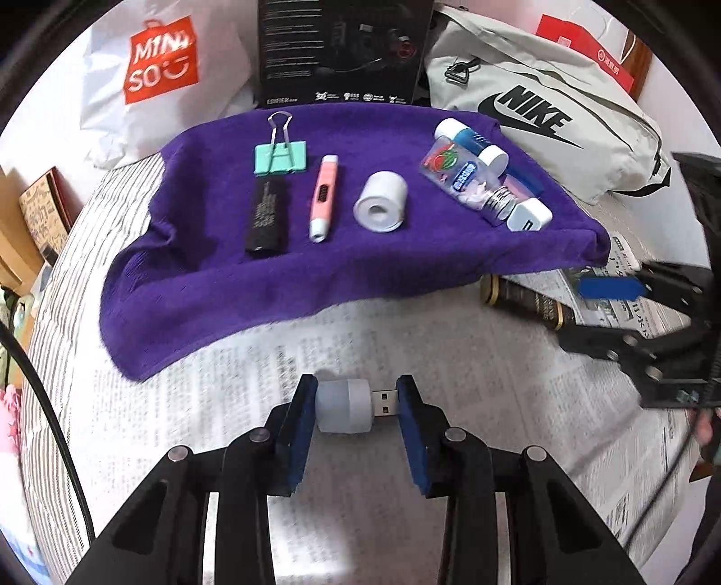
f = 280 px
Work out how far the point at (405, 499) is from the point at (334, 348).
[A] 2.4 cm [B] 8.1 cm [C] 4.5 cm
[B]
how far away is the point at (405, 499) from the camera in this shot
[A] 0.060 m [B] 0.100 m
[B]
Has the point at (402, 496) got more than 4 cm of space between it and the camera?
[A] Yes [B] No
[A]
